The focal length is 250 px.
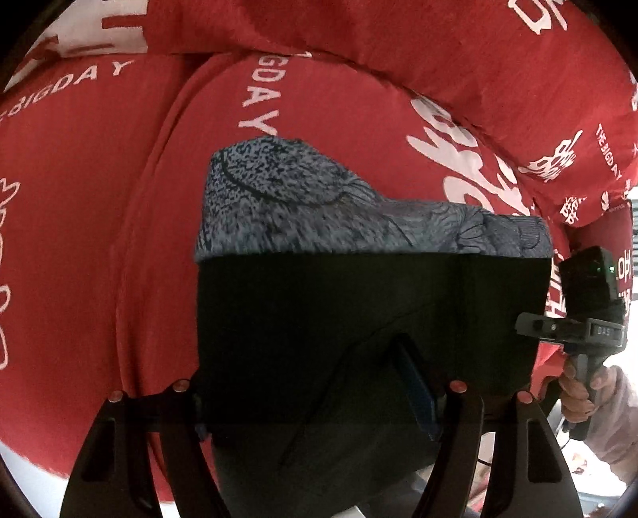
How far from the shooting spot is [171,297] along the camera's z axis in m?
0.166

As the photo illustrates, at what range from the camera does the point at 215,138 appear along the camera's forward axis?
191mm

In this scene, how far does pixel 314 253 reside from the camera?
137mm

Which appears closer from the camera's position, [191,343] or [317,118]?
[191,343]

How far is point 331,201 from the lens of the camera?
14.4cm

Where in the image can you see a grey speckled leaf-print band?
(359,223)

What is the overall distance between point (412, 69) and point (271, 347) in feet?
1.094

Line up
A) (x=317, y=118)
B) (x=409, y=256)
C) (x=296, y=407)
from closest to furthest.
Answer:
1. (x=296, y=407)
2. (x=409, y=256)
3. (x=317, y=118)

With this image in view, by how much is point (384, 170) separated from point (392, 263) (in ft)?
0.458

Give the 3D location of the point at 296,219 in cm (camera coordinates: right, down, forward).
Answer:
(-1.1, -2.8, 13.5)

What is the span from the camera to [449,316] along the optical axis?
0.160m

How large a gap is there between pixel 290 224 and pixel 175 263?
10.4 centimetres

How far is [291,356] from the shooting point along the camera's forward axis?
0.123 metres

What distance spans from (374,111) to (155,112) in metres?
0.255

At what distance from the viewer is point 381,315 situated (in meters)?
0.142

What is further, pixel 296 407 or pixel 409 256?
pixel 409 256

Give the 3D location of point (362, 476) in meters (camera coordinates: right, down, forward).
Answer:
(0.029, 0.133, 0.117)

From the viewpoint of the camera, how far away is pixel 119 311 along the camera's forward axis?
0.154 m
